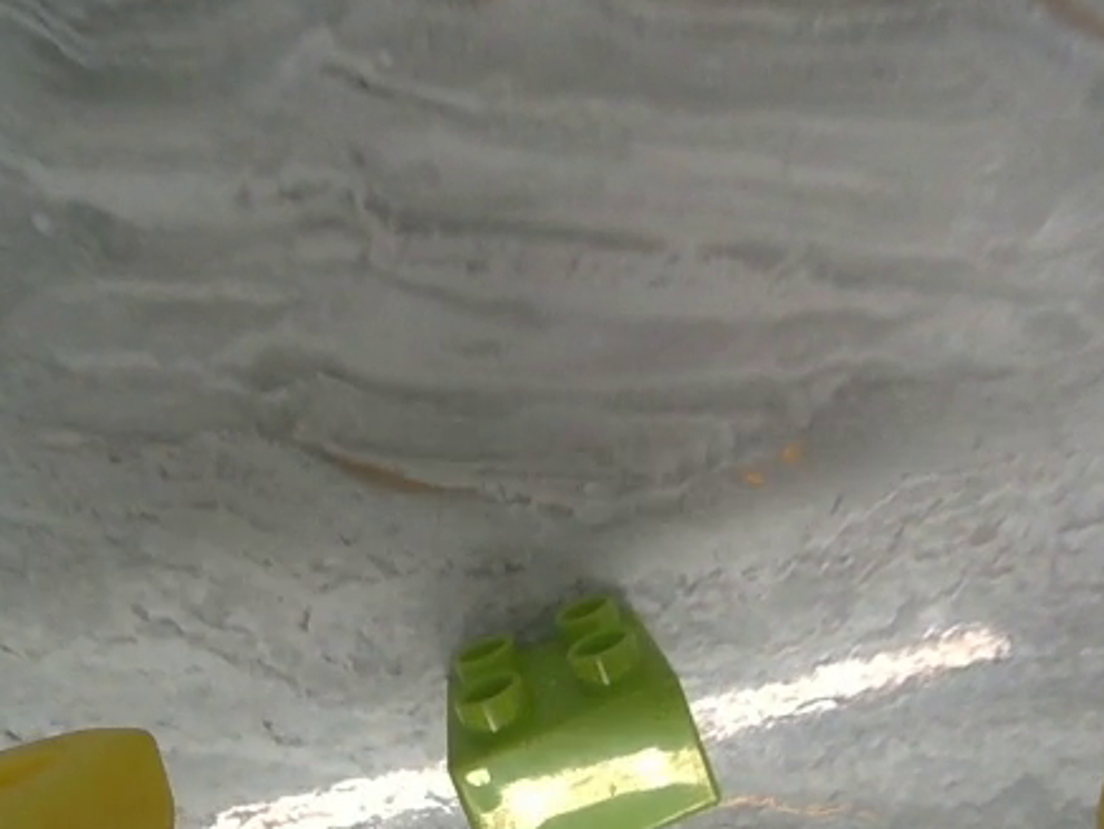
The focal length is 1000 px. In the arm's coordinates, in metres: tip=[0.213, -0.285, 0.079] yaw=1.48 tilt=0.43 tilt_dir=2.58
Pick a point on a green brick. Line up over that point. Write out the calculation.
Green brick: at (567, 746)
Going straight down, the gripper lands at: (569, 652)
Gap right in the image ~ -0.002 m
Gap up in the image ~ -0.010 m
Image right, in the arm's axes = (cos(yaw), sin(yaw)) = (cos(1.48), sin(1.48)) = (0.091, 0.996)
Image up, in the arm's axes = (-sin(yaw), cos(yaw)) = (-0.996, 0.091)
Move = gap right * image right + gap up * image up = -0.002 * (0.091, 0.996) + (-0.010) * (-0.996, 0.091) = (0.010, -0.003) m
New position = tip + move = (0.213, -0.285) + (0.010, -0.003) = (0.223, -0.288) m
Distance to move = sqrt(0.010**2 + (-0.003)**2) = 0.010 m
Lined up before the move (within 0.02 m)? 0.010 < 0.02, so yes
